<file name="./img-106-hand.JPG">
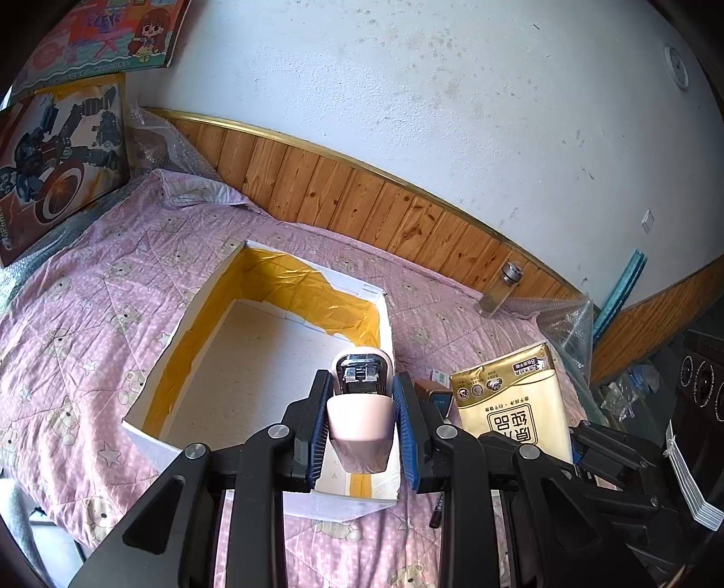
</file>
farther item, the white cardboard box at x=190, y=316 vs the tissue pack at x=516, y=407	The white cardboard box
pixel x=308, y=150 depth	62.8 cm
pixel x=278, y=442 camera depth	7.4 cm
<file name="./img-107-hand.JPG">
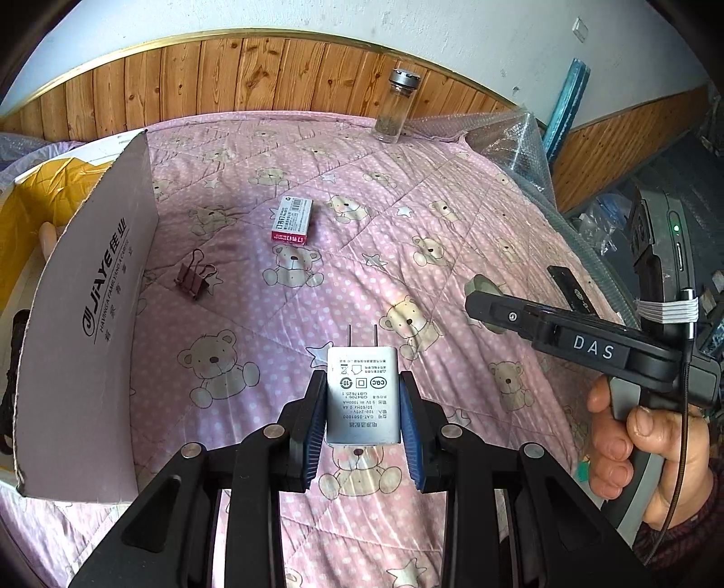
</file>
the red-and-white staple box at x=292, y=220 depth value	28.8 cm
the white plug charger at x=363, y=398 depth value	10.9 cm
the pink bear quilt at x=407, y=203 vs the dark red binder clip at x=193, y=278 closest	The dark red binder clip
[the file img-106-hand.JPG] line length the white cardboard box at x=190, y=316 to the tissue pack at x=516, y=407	29.5 cm
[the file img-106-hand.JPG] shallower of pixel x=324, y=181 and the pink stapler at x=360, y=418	The pink stapler at x=360, y=418
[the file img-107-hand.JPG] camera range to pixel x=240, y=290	23.7 cm
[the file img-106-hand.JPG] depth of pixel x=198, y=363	31.7 cm
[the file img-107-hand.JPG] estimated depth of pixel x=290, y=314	23.7 cm
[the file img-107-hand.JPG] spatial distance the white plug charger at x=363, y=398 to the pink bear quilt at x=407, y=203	35.7 cm
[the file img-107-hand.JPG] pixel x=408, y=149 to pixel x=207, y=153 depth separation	19.6 cm
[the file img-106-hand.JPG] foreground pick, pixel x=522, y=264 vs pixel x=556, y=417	Pixel x=556, y=417
